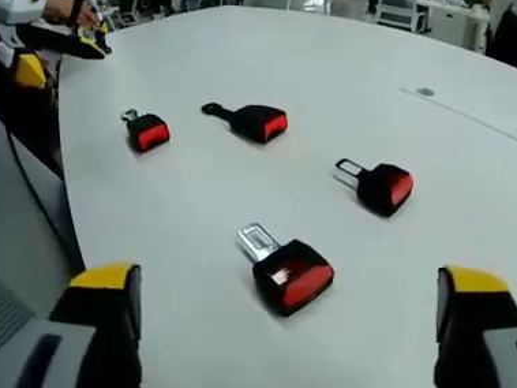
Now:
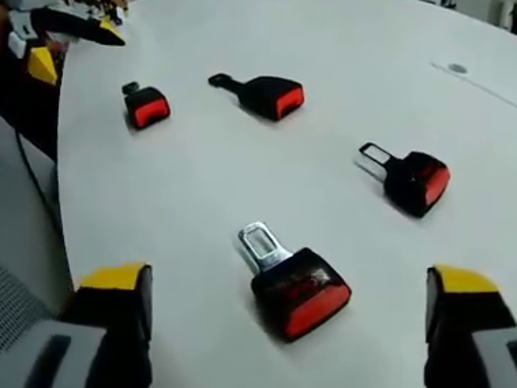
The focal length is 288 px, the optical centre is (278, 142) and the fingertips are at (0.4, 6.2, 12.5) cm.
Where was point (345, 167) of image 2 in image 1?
[324, 179]
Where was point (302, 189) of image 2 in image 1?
[288, 197]
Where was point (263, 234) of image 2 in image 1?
[259, 232]
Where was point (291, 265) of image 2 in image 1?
[283, 253]
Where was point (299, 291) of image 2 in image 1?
[291, 270]
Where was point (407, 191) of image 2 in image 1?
[376, 196]
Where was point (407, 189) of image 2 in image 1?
[376, 194]
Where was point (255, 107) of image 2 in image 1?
[245, 131]
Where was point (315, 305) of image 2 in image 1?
[306, 283]
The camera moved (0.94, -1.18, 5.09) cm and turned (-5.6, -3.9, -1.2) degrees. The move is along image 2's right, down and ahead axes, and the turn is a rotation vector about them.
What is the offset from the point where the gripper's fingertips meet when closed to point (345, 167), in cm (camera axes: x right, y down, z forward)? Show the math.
In image 1: (324, 179)
Lens distortion: small
Corrected for the turn = (324, 179) rotated by (5.6, 3.9, 1.2) degrees = (343, 152)
Parallax in y = 152 - 167 = -15 px
Pixels from centre = 152 - 142 = 10 px
Depth = (focal length · move down - pixels from centre · move ahead) / parallax = (288 · (-1.18) - 10 · 5.09) / (-15) = (-339.84 - 50.9) / (-15) = -390.74 / (-15) = 26.0 cm
Right of the camera = (x - centre x) · depth / focal length = (345 - 278) · 26.0 / 288 = 6.0 cm
Down from the camera = (y - centre y) · depth / focal length = (167 - 142) · 26.0 / 288 = 2.3 cm
Offset = (right, down, depth) - fingertips = (6.0, 2.3, 26.0) - (0.4, 6.2, 12.5) = (5.6, -3.9, 13.5) cm
Between the fingers? no
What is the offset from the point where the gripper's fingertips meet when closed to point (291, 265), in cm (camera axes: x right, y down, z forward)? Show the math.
In image 1: (283, 253)
Lens distortion: small
Corrected for the turn = (283, 253) rotated by (5.6, 3.9, 1.2) degrees = (300, 222)
Parallax in y = 222 - 265 = -43 px
Pixels from centre = 222 - 142 = 80 px
Depth = (focal length · move down - pixels from centre · move ahead) / parallax = (288 · (-1.18) - 80 · 5.09) / (-43) = (-339.84 - 407.2) / (-43) = -747.04 / (-43) = 17.4 cm
Right of the camera ≈ 0.8 cm
Down from the camera ≈ 7.9 cm
Offset = (right, down, depth) - fingertips = (0.8, 7.9, 17.4) - (0.4, 6.2, 12.5) = (0.4, 1.7, 4.9) cm
Between the fingers? no
